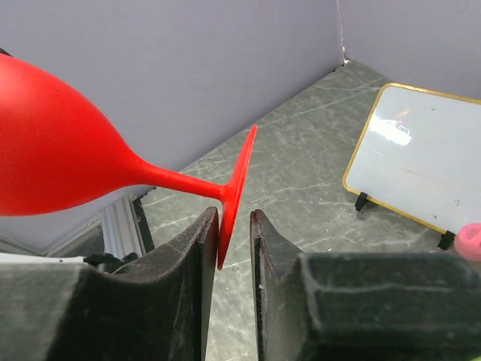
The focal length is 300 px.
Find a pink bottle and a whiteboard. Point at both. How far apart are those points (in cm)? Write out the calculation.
Pink bottle: pixel (468, 238), depth ≈ 36.5 cm
Whiteboard: pixel (415, 163), depth ≈ 50.4 cm
Difference in the image plane ≈ 10.2 cm
Depth difference = 50.4 - 36.5 = 13.9 cm
Straight-line distance = sqrt(difference in the image plane^2 + depth difference^2) = sqrt(10.2^2 + 13.9^2) = 17.2 cm
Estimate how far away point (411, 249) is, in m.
0.501
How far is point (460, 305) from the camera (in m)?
0.030
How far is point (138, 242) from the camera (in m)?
0.714
